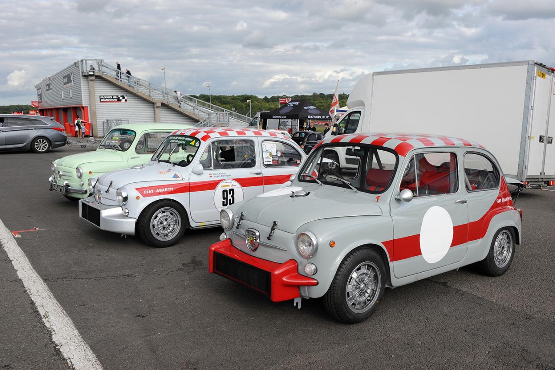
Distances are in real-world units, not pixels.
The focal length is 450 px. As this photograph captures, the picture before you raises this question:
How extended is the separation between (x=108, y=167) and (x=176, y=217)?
267cm

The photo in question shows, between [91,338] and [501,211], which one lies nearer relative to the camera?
[91,338]

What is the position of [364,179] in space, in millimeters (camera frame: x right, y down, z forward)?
(919, -57, 4742)

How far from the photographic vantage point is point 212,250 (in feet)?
14.8

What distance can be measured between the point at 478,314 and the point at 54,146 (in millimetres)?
20658

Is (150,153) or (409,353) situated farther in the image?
(150,153)

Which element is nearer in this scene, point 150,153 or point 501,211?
point 501,211

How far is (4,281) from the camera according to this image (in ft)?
16.4

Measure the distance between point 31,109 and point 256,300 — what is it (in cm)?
7175

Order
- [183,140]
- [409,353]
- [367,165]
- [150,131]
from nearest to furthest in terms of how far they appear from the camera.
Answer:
[409,353] → [367,165] → [183,140] → [150,131]

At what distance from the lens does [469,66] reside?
10453 mm

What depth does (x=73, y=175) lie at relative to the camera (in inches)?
335

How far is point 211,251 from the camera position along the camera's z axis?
14.9ft

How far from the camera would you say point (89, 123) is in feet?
110

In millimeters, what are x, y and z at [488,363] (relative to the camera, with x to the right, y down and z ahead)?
(1623, 1373, 3451)

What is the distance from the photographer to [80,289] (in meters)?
4.82

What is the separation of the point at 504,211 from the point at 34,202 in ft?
29.3

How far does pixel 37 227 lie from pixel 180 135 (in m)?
2.83

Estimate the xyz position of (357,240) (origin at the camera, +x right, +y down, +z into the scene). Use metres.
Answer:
(0.71, 0.49, 3.96)

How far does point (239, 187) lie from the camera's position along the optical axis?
23.1 ft

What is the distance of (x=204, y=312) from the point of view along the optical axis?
430 centimetres

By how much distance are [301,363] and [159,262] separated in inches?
117

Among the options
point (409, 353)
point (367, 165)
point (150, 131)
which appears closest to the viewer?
point (409, 353)
